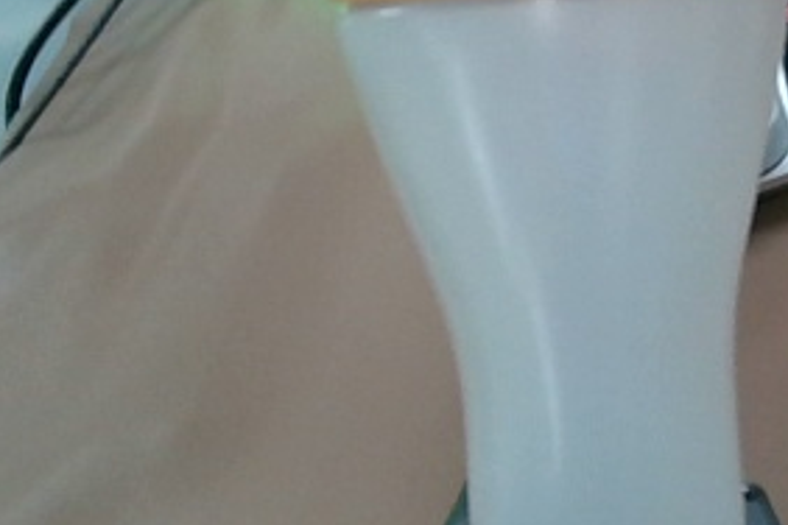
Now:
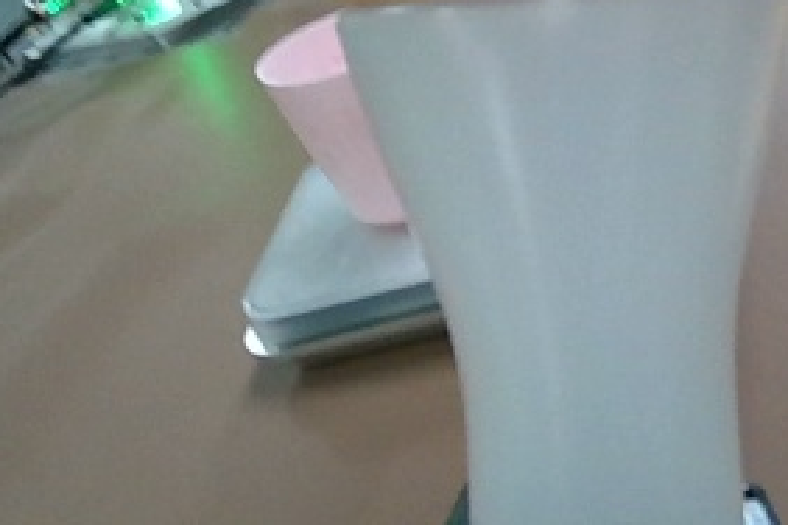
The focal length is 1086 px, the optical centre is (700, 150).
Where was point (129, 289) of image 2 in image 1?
[314, 213]
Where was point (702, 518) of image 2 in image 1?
moved
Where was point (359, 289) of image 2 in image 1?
hidden
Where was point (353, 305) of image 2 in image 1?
hidden
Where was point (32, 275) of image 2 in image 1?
[209, 206]
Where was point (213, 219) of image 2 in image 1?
hidden
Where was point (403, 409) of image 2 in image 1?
hidden
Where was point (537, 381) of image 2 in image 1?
moved
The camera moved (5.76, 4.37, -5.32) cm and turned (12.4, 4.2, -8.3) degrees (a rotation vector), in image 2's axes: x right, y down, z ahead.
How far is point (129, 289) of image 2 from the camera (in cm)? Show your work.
Same point in image 1: (314, 213)
Lens distortion: small
Corrected for the turn = (314, 213) rotated by (-12.4, -4.2, 8.3) degrees = (185, 393)
Parallax in y = 393 − 289 = 104 px
Pixels from centre = 393 − 150 = 243 px
Depth = (focal length × move down − pixels from centre × move ahead) / parallax = (1086 × 4.37 − 243 × (-5.32)) / 104 = (4745.82 − (-1292.76)) / 104 = 6038.58 / 104 = 58.1 cm
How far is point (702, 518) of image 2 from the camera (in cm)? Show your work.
Same point in image 1: it moved, so can't triangulate
Depth ≈ 11.0 cm
